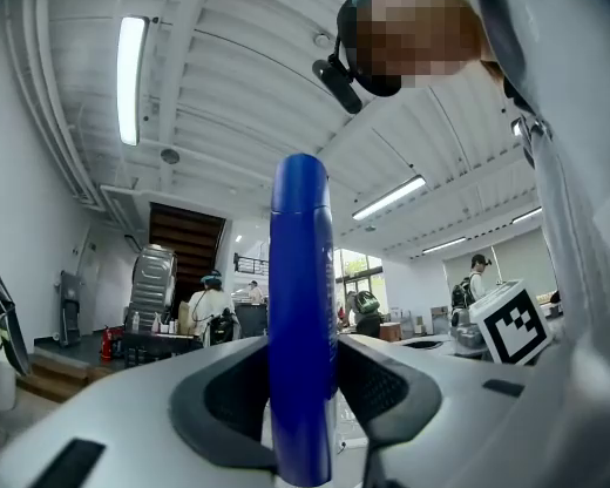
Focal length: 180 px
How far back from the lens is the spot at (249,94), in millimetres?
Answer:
1283 mm
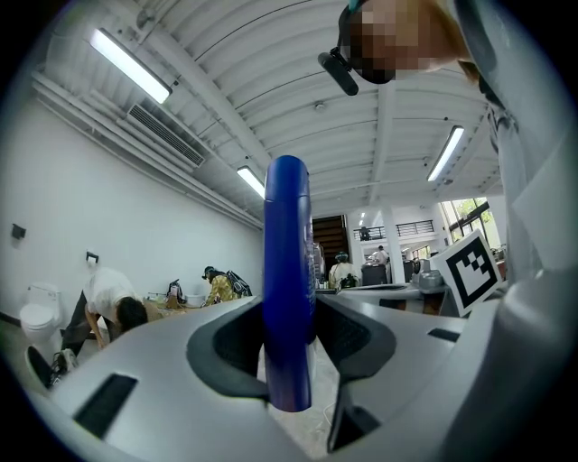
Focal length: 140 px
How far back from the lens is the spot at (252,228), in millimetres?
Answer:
4042 mm
